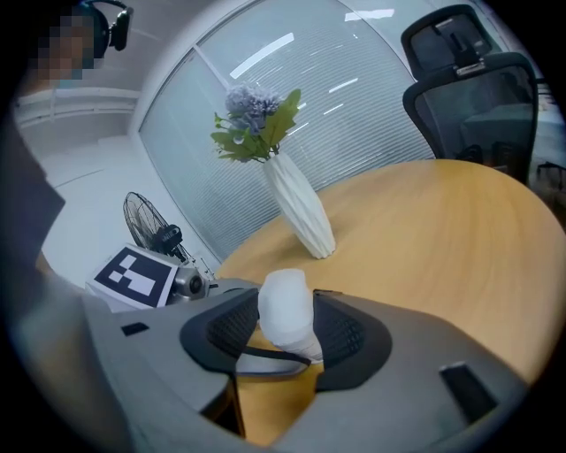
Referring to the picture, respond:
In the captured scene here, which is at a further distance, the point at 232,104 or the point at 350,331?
the point at 232,104

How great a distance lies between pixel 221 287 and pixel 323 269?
0.17 metres

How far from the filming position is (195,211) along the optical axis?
116.5 cm

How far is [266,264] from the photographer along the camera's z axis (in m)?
0.37

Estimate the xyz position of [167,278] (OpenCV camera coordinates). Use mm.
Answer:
(-108, 51, 96)

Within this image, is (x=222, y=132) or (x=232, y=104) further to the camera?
(x=222, y=132)

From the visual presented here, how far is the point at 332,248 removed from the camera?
0.830 ft

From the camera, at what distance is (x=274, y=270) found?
12.63 inches

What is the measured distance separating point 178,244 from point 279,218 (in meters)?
0.78

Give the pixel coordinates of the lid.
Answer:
[284, 305]

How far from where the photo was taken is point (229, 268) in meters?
0.51

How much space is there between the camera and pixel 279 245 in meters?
0.44

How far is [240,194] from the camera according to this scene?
99.0 centimetres

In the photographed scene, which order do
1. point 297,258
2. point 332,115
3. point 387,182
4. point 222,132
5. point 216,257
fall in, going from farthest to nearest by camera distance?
point 216,257 → point 332,115 → point 387,182 → point 297,258 → point 222,132

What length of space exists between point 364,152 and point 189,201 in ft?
4.91

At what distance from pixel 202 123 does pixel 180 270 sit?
1194 millimetres

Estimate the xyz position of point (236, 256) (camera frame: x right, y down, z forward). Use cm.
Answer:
(-21.6, 15.1, 59.0)

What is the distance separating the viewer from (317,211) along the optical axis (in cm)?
22.3
